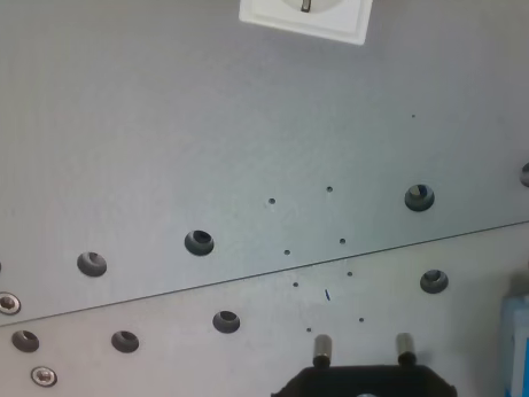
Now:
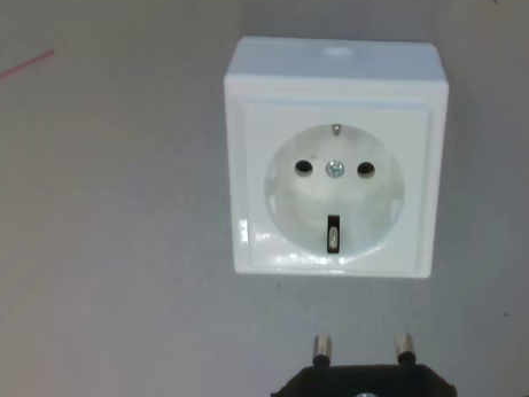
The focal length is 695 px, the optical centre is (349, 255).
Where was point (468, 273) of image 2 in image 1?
[393, 78]
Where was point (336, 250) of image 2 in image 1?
[307, 10]
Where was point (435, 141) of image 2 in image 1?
out of view
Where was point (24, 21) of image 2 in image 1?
out of view
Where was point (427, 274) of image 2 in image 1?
[363, 40]
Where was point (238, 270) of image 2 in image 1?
[242, 20]
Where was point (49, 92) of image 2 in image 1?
out of view
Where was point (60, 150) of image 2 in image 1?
out of view
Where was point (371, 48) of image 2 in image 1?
out of view
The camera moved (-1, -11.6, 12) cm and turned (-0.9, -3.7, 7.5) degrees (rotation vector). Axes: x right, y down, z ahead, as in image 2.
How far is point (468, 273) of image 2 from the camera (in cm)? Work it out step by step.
In image 1: (393, 78)
Lens distortion: small
With the camera's turn undone = (393, 78) rotated by (0.9, 3.7, -7.5) degrees = (414, 58)
Shift in y = 58 − 273 = -215 px
Pixels from centre = 58 − 255 = -197 px
Depth = (focal length × move down − pixels from centre × move ahead) ÷ shift = (695 × (-11.6) − (-197) × 12) ÷ (-215) = (-8062 − (-2364)) ÷ (-215) = -5698 ÷ (-215) = 26.5 cm
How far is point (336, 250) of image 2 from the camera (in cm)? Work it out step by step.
In image 1: (307, 10)
Lens distortion: small
With the camera's turn undone = (307, 10) rotated by (0.9, 3.7, -7.5) degrees = (319, 3)
Shift in y = 3 − 250 = -247 px
Pixels from centre = 3 − 255 = -252 px
Depth = (focal length × move down − pixels from centre × move ahead) ÷ shift = (695 × (-11.6) − (-252) × 12) ÷ (-247) = (-8062 − (-3024)) ÷ (-247) = -5038 ÷ (-247) = 20.4 cm
